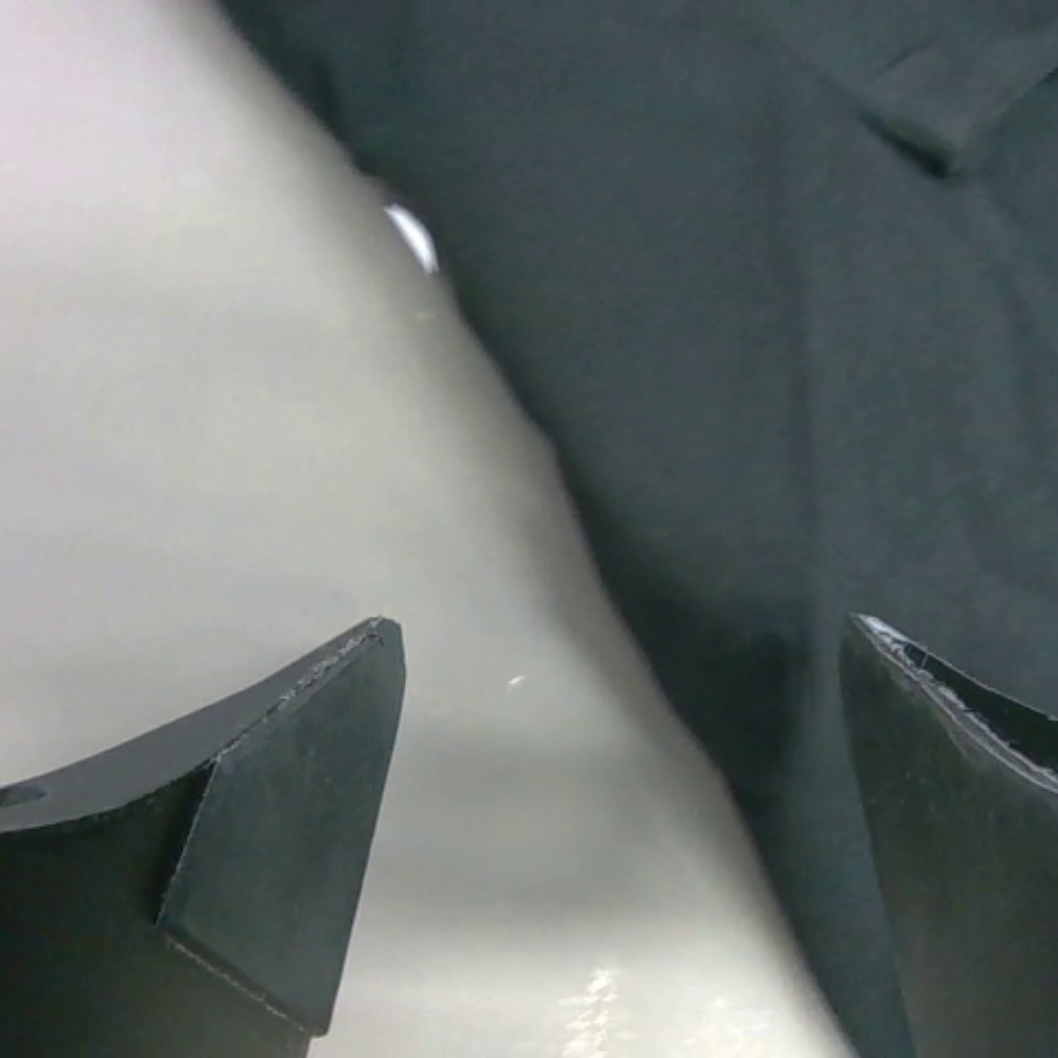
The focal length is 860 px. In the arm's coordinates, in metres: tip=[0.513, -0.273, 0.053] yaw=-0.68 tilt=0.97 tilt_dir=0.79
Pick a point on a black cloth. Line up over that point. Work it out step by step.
Black cloth: pixel (891, 309)
Going straight down, the gripper lands at: (600, 636)
Error right in the picture: about 0.060 m
Error up in the picture: about 0.068 m
Picture right, in the arm's axes = (cos(yaw), sin(yaw)) = (cos(-0.68), sin(-0.68)) = (0.778, -0.629)
Picture up, in the arm's axes = (-sin(yaw), cos(yaw)) = (0.629, 0.778)
Move = error right * picture right + error up * picture up = 0.060 * (0.778, -0.629) + 0.068 * (0.629, 0.778) = (0.089, 0.015) m
New position = tip + move = (0.513, -0.273) + (0.089, 0.015) = (0.602, -0.258) m
Length of the move = sqrt(0.089^2 + 0.015^2) = 0.090 m
Lined up before the move (within 0.02 m)? 0.090 >= 0.02, so no
